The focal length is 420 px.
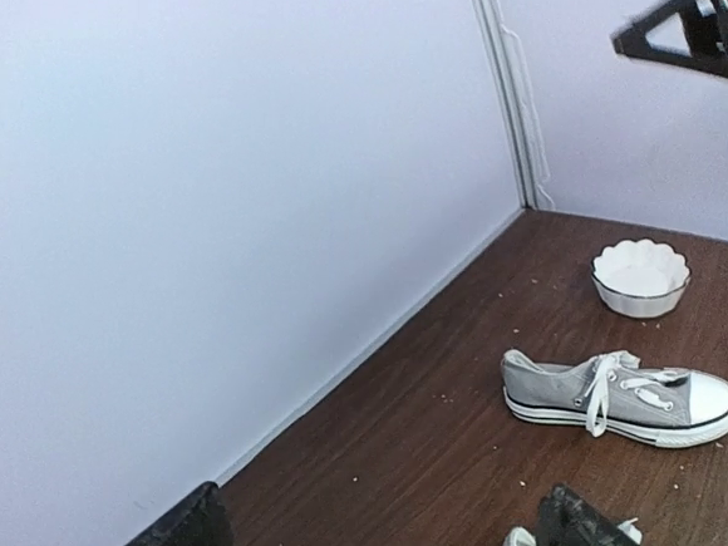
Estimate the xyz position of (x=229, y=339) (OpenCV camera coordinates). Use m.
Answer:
(-0.163, 0.079, 0.487)

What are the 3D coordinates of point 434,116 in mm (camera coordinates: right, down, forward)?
(113, -254, 647)

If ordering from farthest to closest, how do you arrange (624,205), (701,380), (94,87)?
(624,205)
(94,87)
(701,380)

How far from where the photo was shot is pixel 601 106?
632mm

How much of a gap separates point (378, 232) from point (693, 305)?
0.46 metres

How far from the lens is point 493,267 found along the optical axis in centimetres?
67.4

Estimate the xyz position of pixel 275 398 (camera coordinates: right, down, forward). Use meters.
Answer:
(-0.118, 0.166, 0.537)

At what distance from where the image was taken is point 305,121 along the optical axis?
1.664 feet

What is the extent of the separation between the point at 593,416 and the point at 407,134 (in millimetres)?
467

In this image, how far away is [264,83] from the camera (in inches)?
18.26

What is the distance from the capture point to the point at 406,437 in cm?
45.0

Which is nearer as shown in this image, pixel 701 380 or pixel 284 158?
pixel 701 380

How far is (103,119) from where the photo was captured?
35.7 centimetres

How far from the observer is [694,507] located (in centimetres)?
25.2

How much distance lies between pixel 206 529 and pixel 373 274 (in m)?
0.54

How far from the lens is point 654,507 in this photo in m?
0.27

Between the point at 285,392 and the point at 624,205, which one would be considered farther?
the point at 624,205

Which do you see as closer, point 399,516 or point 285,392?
point 399,516

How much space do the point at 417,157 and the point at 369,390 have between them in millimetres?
355

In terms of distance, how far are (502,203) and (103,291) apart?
69.8cm

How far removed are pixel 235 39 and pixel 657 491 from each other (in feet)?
2.11

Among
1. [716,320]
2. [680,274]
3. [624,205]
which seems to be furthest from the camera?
[624,205]

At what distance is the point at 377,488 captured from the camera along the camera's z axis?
402 millimetres
